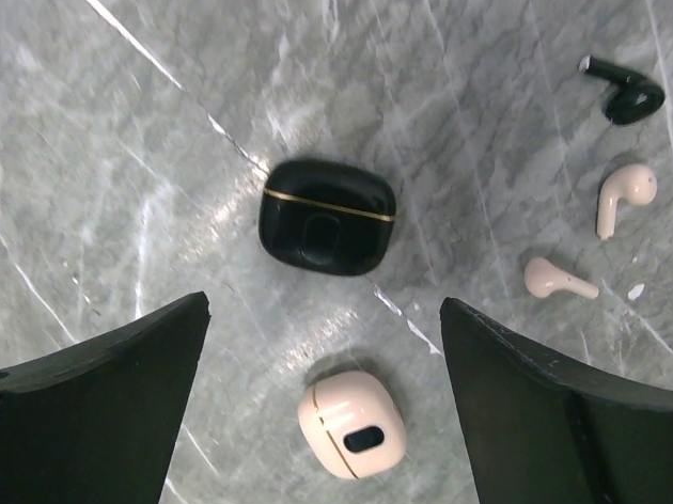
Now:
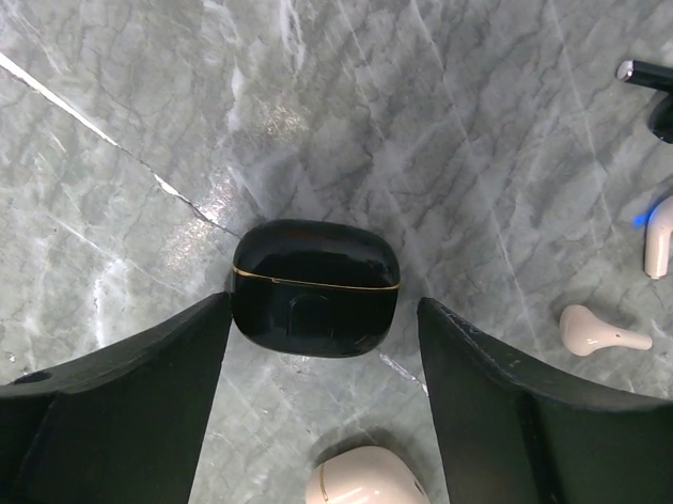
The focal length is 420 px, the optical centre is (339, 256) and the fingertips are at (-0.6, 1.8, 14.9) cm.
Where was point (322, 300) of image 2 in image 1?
[332, 220]
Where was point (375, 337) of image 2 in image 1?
[371, 261]
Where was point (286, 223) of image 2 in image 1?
[311, 160]
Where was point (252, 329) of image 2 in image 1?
[272, 242]
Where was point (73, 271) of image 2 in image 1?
[129, 191]
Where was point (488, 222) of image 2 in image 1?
[471, 179]
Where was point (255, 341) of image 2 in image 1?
[273, 254]
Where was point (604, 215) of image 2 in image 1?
[565, 182]
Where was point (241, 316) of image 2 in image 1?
[266, 229]
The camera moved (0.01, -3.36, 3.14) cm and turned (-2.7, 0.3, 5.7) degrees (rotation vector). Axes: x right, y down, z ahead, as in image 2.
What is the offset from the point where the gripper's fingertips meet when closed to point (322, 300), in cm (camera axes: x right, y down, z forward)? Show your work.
Same point in image 1: (332, 220)
Lens distortion: small
Corrected for the turn = (332, 220) rotated by (2.7, -0.3, -5.7) degrees = (325, 201)
Shift in y = 201 - 300 = -99 px
Pixels from centre = 201 - 256 = -55 px
Depth = (focal length × move down - pixels from centre × move ahead) / shift = (420 × (-3.36) - (-55) × 3.14) / (-99) = (-1411.2 - (-172.7)) / (-99) = -1238.5 / (-99) = 12.5 cm
Right of the camera = (x - centre x) × depth / focal length = (322 - 339) × 12.5 / 420 = -0.5 cm
Down from the camera = (y - centre y) × depth / focal length = (300 - 256) × 12.5 / 420 = 1.3 cm
Offset = (right, down, depth) - fingertips = (-0.5, 1.3, 12.5) - (-0.6, 1.8, 14.9) = (0.1, -0.5, -2.4) cm
If I closed now, would that point be between the fingertips? no
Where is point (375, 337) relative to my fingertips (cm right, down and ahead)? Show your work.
Same point in image 1: (371, 261)
Lens distortion: small
Corrected for the turn = (371, 261) rotated by (2.7, -0.3, -5.7) degrees = (368, 238)
Shift in y = 238 - 337 = -99 px
Pixels from centre = 238 - 256 = -18 px
Depth = (focal length × move down - pixels from centre × move ahead) / shift = (420 × (-3.36) - (-18) × 3.14) / (-99) = (-1411.2 - (-56.52)) / (-99) = -1354.68 / (-99) = 13.7 cm
Right of the camera = (x - centre x) × depth / focal length = (375 - 339) × 13.7 / 420 = 1.2 cm
Down from the camera = (y - centre y) × depth / focal length = (337 - 256) × 13.7 / 420 = 2.6 cm
Offset = (right, down, depth) - fingertips = (1.2, 2.6, 13.7) - (-0.6, 1.8, 14.9) = (1.8, 0.8, -1.2) cm
If I closed now, would that point be between the fingertips? yes
